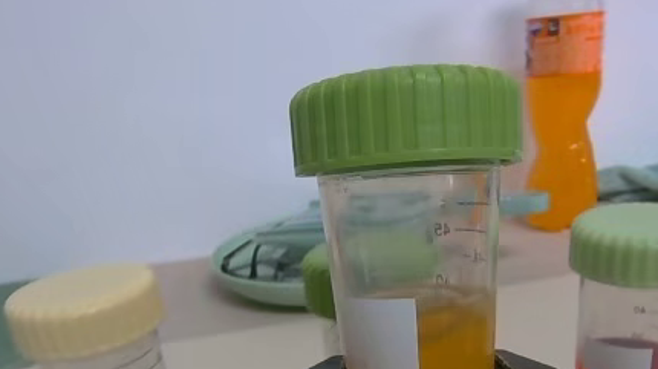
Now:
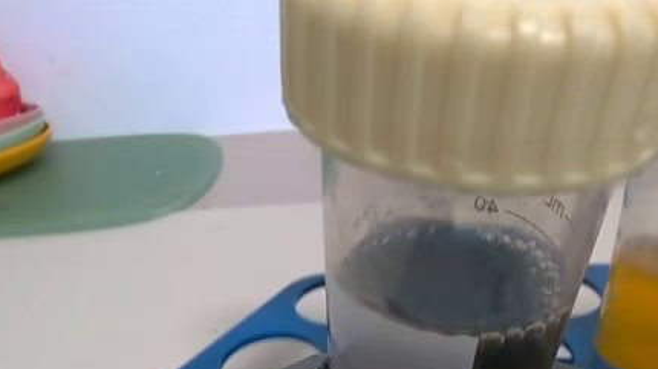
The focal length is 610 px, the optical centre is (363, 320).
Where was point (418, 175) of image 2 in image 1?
moved
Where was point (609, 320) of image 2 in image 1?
out of view
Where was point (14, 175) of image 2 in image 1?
out of view
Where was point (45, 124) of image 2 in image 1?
out of view
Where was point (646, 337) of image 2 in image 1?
out of view
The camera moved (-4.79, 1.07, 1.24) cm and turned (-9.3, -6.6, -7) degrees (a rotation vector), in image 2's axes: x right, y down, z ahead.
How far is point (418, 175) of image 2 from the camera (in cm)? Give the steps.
Match in image 1: it moved, so can't triangulate
Estimated depth: about 5.0 cm
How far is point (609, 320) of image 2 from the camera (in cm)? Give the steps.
Match in image 1: out of view, so can't triangulate
Estimated depth: about 16.0 cm
